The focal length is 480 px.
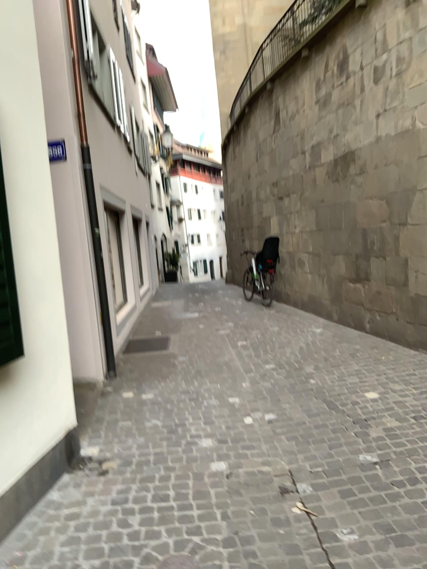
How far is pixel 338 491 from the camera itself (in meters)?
2.71

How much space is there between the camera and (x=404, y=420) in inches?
139

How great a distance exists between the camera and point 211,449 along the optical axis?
3330 millimetres

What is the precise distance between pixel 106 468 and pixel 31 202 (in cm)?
177

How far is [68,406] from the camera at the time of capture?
3.27m

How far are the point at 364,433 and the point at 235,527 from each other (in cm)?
134

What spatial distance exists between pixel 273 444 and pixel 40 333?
176 centimetres

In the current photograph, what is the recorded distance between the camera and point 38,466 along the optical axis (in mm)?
2820

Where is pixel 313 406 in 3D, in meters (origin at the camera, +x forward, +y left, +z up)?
(3.97, -0.82, -1.03)

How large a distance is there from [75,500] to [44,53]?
9.37 feet

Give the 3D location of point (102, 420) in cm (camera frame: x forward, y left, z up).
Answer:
(395, 93, -114)

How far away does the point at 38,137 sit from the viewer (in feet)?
9.76

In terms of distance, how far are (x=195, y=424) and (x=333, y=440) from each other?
1.07 m

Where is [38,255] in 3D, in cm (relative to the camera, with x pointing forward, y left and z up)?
(297, 110, 17)

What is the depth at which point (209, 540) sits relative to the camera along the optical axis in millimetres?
2352

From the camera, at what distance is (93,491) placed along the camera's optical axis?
9.33ft

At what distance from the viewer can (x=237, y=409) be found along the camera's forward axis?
13.3 feet
